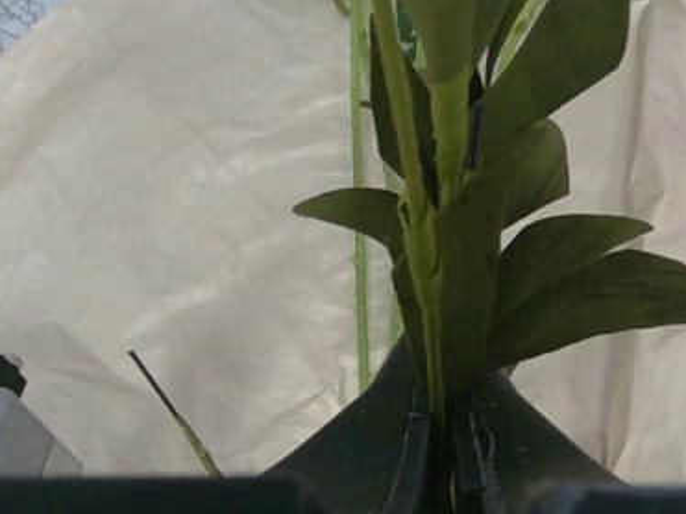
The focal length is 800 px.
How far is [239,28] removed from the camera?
0.447 meters

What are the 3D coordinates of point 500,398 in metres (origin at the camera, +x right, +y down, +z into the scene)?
(0.021, 0.018, 0.103)

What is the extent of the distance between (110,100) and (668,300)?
1.252ft

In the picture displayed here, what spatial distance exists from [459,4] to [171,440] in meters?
0.335

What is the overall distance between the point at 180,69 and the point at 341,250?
135mm

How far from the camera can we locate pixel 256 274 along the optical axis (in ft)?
1.365

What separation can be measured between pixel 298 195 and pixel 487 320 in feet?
1.028

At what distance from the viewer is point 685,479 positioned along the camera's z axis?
11.61 inches

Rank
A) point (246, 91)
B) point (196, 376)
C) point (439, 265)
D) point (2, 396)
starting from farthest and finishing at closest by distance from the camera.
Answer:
point (246, 91)
point (196, 376)
point (2, 396)
point (439, 265)

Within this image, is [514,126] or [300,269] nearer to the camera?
[514,126]

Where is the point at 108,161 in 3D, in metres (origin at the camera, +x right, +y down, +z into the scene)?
(-0.121, -0.050, 0.439)

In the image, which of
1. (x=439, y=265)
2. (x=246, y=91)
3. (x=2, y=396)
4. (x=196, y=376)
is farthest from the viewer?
(x=246, y=91)

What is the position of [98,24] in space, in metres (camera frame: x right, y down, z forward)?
(-0.132, -0.128, 0.458)

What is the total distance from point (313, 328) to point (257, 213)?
6.7 centimetres

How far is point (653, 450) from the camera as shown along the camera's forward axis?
0.308 m

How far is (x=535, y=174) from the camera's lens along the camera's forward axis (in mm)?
121

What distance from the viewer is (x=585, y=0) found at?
0.114 meters

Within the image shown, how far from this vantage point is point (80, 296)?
424 mm

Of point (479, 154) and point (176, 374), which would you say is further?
point (176, 374)

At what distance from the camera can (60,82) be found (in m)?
0.453

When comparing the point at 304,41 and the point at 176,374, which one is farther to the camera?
the point at 304,41

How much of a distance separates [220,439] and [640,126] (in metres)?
0.258

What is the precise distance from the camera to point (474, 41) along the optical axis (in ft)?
0.343
